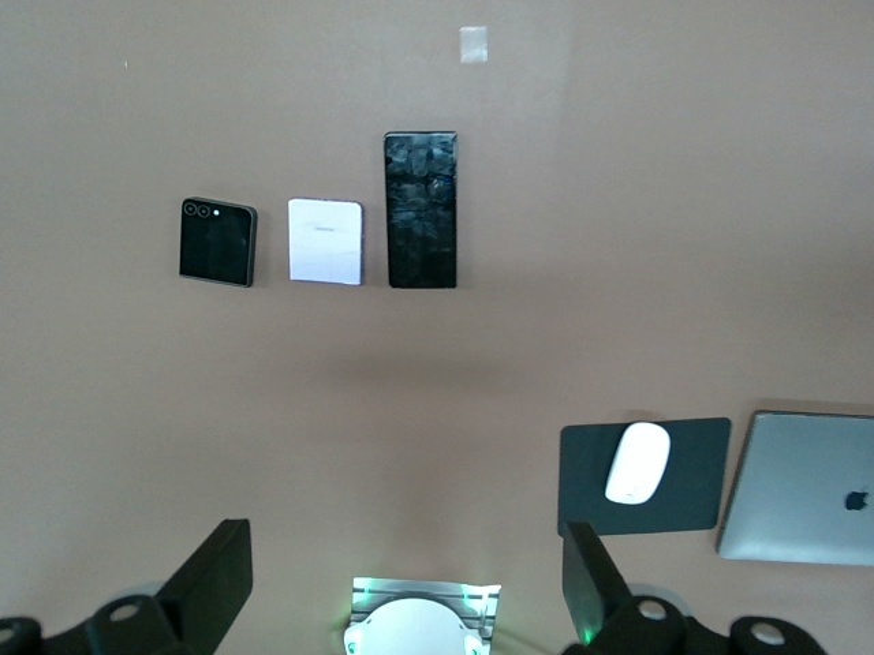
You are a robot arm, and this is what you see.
> If you listed the objects in the order a Hebrew reader scans a line, which comes last, the long black phone near (421,212) or the small black phone near (220,242)?
The small black phone
> If the camera rolled a half turn around its lens axis, which side of the image would the small black phone near (220,242) be on, left or right?
Right
